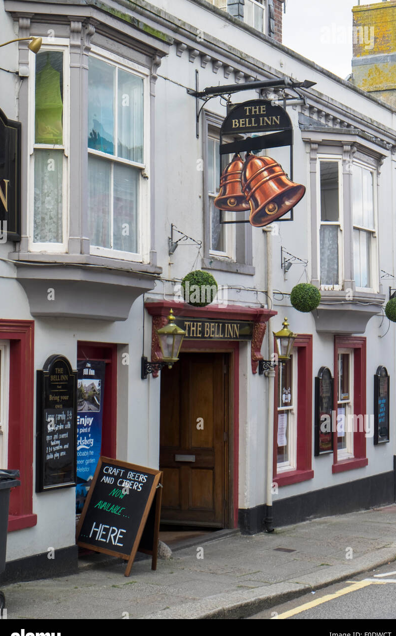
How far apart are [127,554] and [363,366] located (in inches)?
317

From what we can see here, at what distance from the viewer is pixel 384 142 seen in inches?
647

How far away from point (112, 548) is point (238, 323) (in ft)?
13.3

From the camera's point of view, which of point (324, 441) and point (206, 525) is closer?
point (206, 525)

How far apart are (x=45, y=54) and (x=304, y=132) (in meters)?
6.14

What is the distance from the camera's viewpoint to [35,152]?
8.50m

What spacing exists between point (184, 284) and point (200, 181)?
162 cm

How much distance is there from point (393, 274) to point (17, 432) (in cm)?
1018

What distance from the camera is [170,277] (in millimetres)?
10650

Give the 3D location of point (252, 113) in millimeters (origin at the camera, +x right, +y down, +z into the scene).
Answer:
(710, -2651, 10833)

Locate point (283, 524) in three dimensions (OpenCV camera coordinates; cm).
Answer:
(132, 319, 1289)

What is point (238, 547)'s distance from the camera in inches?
440

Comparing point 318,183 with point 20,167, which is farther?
point 318,183

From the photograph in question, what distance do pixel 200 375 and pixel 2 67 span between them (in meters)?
5.60

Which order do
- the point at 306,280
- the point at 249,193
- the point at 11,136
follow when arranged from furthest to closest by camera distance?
1. the point at 306,280
2. the point at 249,193
3. the point at 11,136

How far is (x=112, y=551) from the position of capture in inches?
352

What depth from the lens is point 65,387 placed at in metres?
8.86

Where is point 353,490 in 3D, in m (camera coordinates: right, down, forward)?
(2.84, 3.14, 15.22)

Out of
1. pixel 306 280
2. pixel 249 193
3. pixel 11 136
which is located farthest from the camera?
pixel 306 280

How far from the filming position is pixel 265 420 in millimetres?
12575

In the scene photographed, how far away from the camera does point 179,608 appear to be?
7473 millimetres

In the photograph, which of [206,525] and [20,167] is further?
[206,525]

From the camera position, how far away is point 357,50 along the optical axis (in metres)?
21.7
